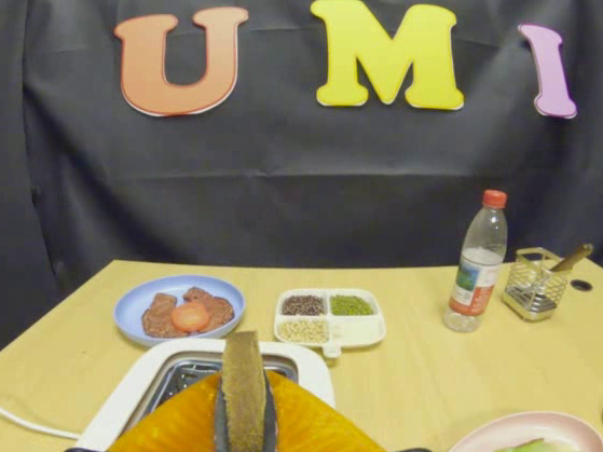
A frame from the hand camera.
Please give distance of the wooden counter seen at 400,373 from the white toaster seen at 141,395. Answer in inches. Reply in plain English.
A string stretched from the wooden counter seen at 400,373 to the white toaster seen at 141,395 would measure 13.2 inches.
Range to the blue plate seen at 131,309? Answer in inches. Reply in plain English.
The camera's distance to the blue plate seen at 131,309 comes out to 19.7 inches.
In terms of depth, which comes first from the camera: the wooden counter seen at 400,373 or the white toaster seen at 141,395? Reply in plain English.
From the camera's viewpoint, the closer of the wooden counter seen at 400,373 and the white toaster seen at 141,395 is the white toaster.
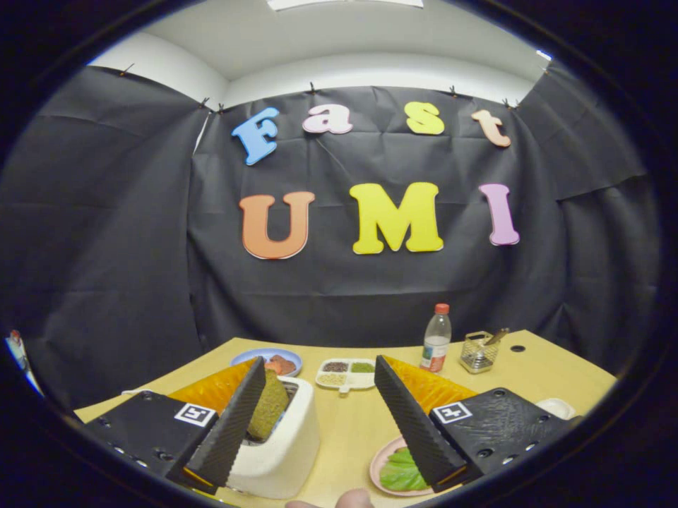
Please give distance of the spot at pixel 346,398 from the spot at pixel 489,134. Answer in inches. Reply in plain English.
A string stretched from the spot at pixel 346,398 to the spot at pixel 489,134 would measure 54.6 inches.
Range to the spot at pixel 346,398? Answer in inches. Reply in plain English.
The camera's distance to the spot at pixel 346,398 comes out to 16.3 inches.
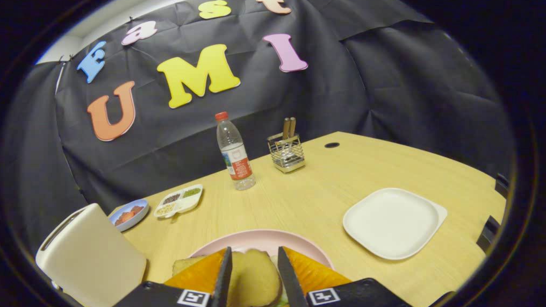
Please give distance of the pink plate seen at 310,251 from the white square tray seen at 393,222. Answer in inches. Reply in plain English.
A string stretched from the pink plate seen at 310,251 to the white square tray seen at 393,222 would measure 5.4 inches.
Range to the wooden table seen at 308,189? Answer in inches. Reply in plain English.
The camera's distance to the wooden table seen at 308,189 comes out to 15.0 inches.
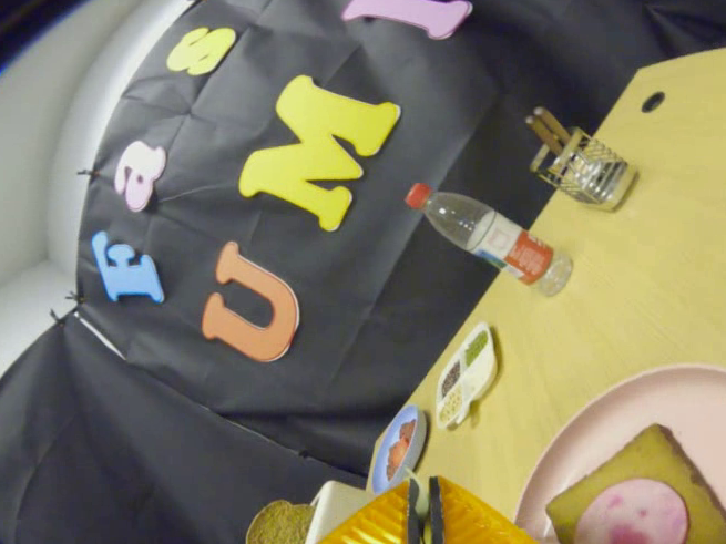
Please give distance of the pale toaster seen at 333,506 from the spot at pixel 188,127. Answer in inches. Reply in plain English.
A string stretched from the pale toaster seen at 333,506 to the spot at pixel 188,127 would measure 41.7 inches.
Range to the table seen at 695,249? Answer in inches. Reply in plain English.
The camera's distance to the table seen at 695,249 comes out to 8.2 inches.
